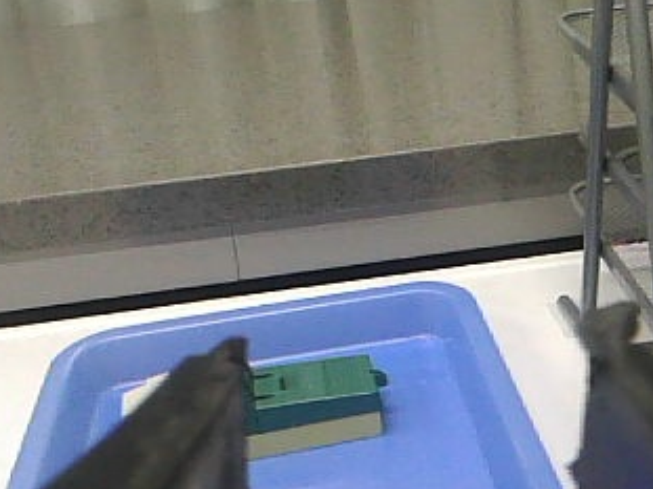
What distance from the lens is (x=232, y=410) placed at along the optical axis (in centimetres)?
10.9

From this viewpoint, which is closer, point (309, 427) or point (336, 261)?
point (309, 427)

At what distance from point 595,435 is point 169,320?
0.578m

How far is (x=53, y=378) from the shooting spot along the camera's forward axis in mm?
630

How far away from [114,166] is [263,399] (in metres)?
0.272

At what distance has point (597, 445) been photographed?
109 mm

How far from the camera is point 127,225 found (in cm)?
74.0

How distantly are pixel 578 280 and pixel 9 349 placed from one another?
0.394 metres

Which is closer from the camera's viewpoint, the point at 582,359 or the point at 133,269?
the point at 582,359

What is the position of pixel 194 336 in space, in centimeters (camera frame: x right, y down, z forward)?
(-8.2, 5.8, 66.2)

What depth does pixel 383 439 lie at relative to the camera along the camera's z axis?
57.0 cm

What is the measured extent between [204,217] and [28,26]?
0.676 metres

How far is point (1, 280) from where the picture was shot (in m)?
0.759

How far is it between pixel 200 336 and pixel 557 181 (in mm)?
278

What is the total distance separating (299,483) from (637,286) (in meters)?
0.206

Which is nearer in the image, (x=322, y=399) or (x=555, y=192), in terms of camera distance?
(x=322, y=399)

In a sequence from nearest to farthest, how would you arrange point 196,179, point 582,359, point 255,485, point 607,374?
point 607,374 < point 255,485 < point 582,359 < point 196,179

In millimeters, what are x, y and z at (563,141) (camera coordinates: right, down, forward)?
(169, -73, 721)

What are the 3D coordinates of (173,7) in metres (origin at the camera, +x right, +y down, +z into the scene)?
(-0.190, -0.295, 1.284)

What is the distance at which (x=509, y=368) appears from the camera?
2.054ft

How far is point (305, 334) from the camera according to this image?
2.180 feet

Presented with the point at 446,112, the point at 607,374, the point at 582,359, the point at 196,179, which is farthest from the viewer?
the point at 446,112

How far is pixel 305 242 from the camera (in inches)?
29.69
